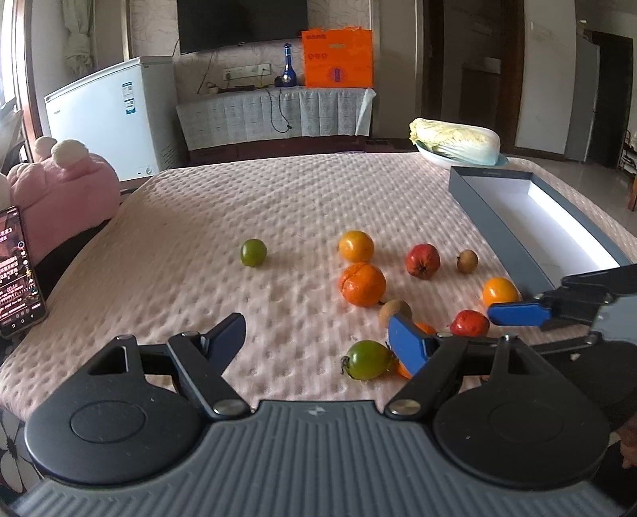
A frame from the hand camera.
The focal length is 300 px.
Which way would a fan aimed from the green fruit at (253, 250) at the red fruit at (423, 259) push the air, right or left as seen by the camera? -> right
Suppose someone at the camera is told the red fruit at (423, 259) is rightward of the green fruit at (253, 250). Were they told the truth? -> yes
To remove the cabbage from the shot by discarding one half, right or left, which half goes? -> right
Suppose a depth sensor's output is colored so far things are bright and near things are dark. Which of the cabbage or the red fruit at (423, 259) shows up brighter? -> the cabbage
If the image were rotated by four quarter turns, would the cabbage sit on the right or left? -> right
Would the green fruit at (253, 250) take up more of the picture if it were relocated to the cabbage's position? -> no
